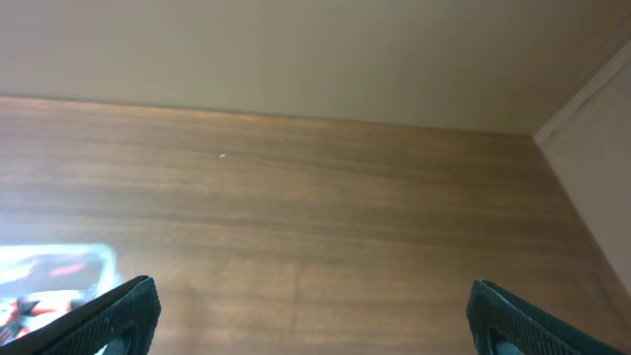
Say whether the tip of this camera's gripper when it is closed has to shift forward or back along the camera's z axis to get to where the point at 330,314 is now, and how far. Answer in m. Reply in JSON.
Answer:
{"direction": "forward", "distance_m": 0.303}

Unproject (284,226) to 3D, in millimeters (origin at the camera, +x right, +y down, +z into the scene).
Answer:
(-41, 72, 465)

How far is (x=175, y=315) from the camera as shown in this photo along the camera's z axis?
14.77 inches

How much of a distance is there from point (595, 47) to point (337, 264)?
1.745ft

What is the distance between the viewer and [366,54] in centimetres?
50.9

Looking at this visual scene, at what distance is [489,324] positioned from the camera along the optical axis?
0.083 meters

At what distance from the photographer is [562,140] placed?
59.7 cm

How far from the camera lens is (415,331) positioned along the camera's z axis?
1.301 feet

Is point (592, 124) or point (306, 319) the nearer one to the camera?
point (306, 319)

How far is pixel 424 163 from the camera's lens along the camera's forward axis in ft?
1.897

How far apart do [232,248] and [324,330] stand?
0.527 ft

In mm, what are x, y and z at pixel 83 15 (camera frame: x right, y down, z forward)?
(-327, -230, 451)

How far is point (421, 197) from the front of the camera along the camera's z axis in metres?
0.529

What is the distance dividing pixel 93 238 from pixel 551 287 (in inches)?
25.22

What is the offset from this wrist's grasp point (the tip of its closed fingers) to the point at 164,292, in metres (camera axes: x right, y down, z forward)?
(-0.181, 0.107, 0.294)

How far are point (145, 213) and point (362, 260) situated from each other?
0.313 metres

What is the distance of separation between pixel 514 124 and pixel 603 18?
21.4 cm

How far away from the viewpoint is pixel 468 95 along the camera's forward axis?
1.889ft

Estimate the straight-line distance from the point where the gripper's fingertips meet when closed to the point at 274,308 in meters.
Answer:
0.328

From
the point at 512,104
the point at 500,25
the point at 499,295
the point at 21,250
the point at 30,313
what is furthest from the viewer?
the point at 512,104

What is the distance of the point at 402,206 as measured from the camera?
1.681ft

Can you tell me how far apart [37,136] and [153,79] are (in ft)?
0.660

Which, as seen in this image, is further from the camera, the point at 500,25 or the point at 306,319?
the point at 500,25

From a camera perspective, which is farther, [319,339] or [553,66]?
[553,66]

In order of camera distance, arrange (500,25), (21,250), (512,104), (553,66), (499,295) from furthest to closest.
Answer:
(512,104), (553,66), (500,25), (21,250), (499,295)

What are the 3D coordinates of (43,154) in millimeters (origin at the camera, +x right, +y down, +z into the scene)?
(-415, -34, 489)

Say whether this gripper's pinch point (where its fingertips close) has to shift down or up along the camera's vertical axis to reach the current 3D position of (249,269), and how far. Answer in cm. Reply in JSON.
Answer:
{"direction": "down", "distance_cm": 8.7}
